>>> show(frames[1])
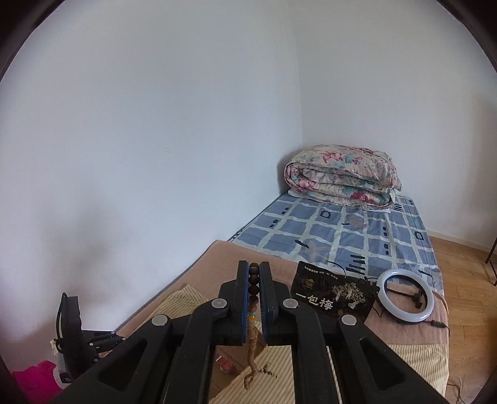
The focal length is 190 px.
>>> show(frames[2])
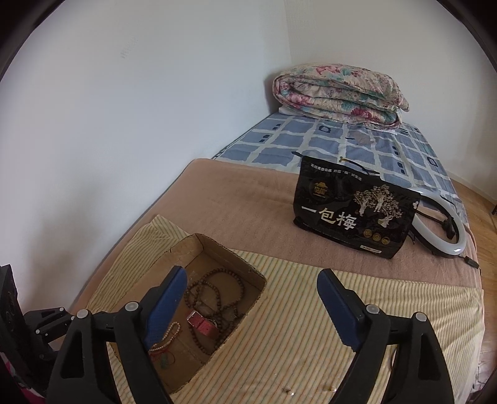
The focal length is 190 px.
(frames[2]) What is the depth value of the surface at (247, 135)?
80.9 cm
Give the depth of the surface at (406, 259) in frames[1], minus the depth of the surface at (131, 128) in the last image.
23.6 cm
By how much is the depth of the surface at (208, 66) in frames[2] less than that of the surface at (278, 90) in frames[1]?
47.5 cm
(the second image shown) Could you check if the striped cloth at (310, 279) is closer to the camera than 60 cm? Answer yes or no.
yes
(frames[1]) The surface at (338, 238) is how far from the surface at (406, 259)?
35.1 cm
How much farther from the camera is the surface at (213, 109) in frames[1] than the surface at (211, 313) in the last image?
33.2 cm
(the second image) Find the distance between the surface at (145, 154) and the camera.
44.9 cm
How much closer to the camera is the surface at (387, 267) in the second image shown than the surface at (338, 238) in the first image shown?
50.9 cm
